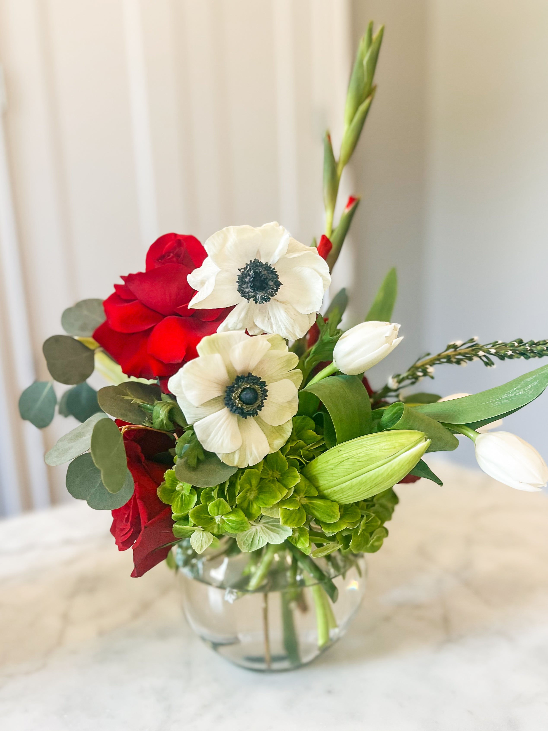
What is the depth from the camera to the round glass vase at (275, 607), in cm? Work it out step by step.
Opposite edges: (178, 583), (363, 594)
Actual size parallel to the image plane ≈ 18.0 cm
Size in the image = √((363 - 178)² + (594 - 583)²) = 185 px
Focal length ≈ 560 px
Depth = focal length × actual size / size in the image = 560 × 18.0 / 185 = 54.5 cm
